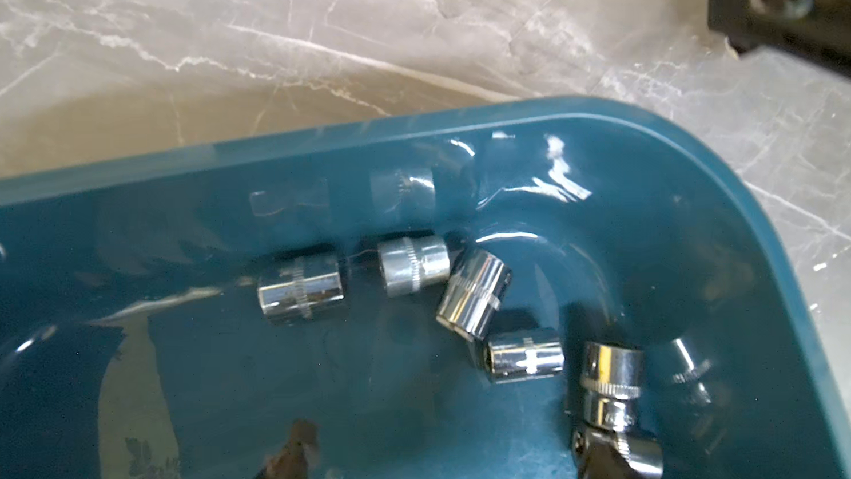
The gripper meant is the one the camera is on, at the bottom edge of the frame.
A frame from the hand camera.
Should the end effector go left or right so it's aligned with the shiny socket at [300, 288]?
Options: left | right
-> left
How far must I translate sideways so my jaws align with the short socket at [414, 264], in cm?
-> 0.9 cm to the left
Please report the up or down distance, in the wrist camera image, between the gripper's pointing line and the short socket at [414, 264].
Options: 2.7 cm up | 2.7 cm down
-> 2.7 cm up
